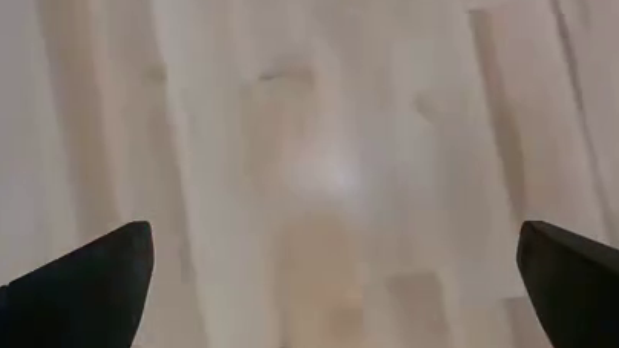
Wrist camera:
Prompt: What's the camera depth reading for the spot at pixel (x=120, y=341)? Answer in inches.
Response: Maybe 3.6in.

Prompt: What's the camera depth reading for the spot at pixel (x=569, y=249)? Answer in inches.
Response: Maybe 3.6in.

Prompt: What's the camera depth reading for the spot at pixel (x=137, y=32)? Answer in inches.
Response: Maybe 11.8in.

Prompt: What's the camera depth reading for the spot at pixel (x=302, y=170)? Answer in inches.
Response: Maybe 11.1in.

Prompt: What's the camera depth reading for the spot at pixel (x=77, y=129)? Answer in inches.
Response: Maybe 12.0in.

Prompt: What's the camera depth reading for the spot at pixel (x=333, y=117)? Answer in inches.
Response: Maybe 11.0in.

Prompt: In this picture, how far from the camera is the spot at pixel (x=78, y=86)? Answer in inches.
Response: It's about 12.0in away.

